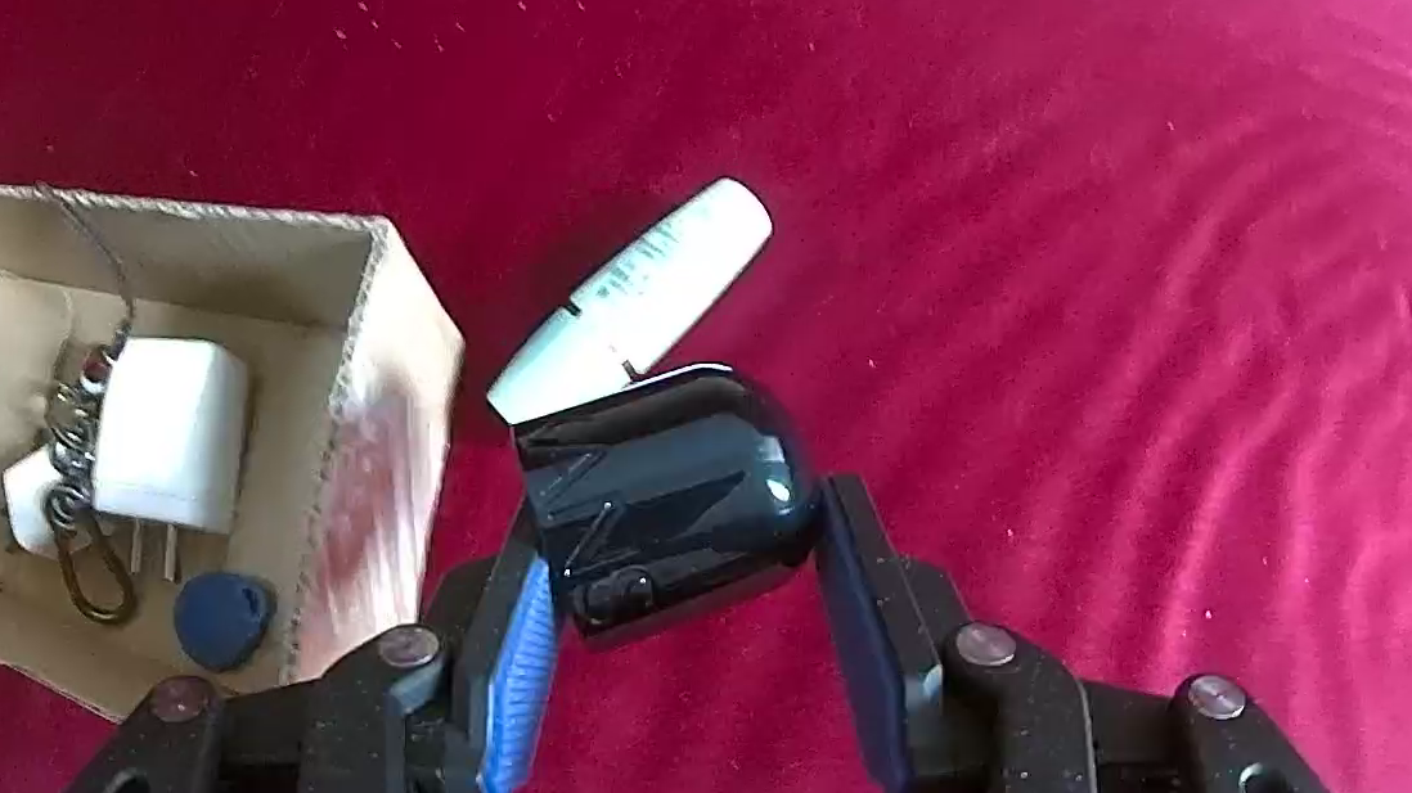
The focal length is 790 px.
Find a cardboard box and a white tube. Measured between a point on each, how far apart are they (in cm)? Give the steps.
Cardboard box: at (351, 354), depth ≈ 14.2 cm
White tube: at (644, 301), depth ≈ 20.3 cm
Offset in the image plane ≈ 5.4 cm
Depth offset = 20.3 - 14.2 = 6.1 cm
Distance = sqrt(offset in the image plane^2 + depth offset^2) = sqrt(5.4^2 + 6.1^2) = 8.1 cm
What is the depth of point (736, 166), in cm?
24.1
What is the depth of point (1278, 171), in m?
0.244
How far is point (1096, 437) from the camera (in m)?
0.207
